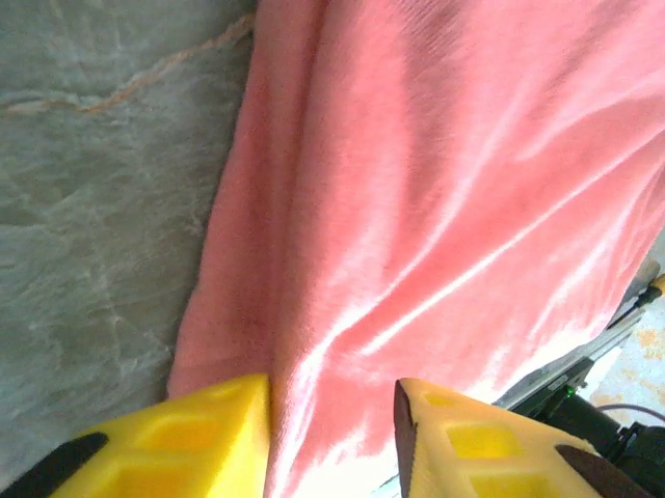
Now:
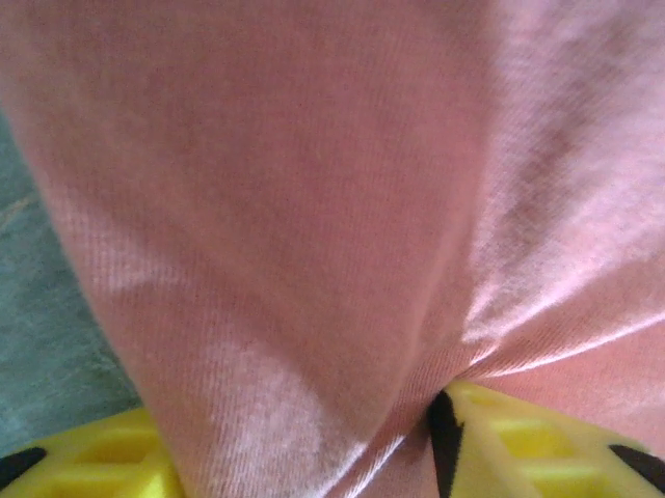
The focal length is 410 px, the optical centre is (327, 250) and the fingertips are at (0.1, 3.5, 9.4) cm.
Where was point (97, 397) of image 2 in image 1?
[179, 261]
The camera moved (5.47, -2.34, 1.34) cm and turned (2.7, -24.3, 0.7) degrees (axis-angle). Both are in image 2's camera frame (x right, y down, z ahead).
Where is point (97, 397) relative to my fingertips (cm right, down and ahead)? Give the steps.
Match in image 1: (179, 261)
Lens distortion: small
Corrected for the turn = (179, 261) rotated by (-2.7, 24.3, -0.7) degrees = (359, 280)
Shift in x = 359 − 97 = 262 px
Pixels from centre = 359 − 327 = 32 px
Depth = (focal length × move right − pixels from centre × move ahead) ÷ shift = (410 × 5.47 − 32 × 1.34) ÷ 262 = (2242.7 − 42.88) ÷ 262 = 2199.82 ÷ 262 = 8.4 cm
Right of the camera = (x − centre x) × depth ÷ focal length = (97 − 327) × 8.4 ÷ 410 = -4.7 cm
Down from the camera = (y − centre y) × depth ÷ focal length = (397 − 250) × 8.4 ÷ 410 = 3.0 cm
Offset = (right, down, depth) − fingertips = (-4.7, 3.0, 8.4) − (0.1, 3.5, 9.4) = (-4.8, -0.5, -1.0) cm
Would the fingertips close on that exact spot? maybe
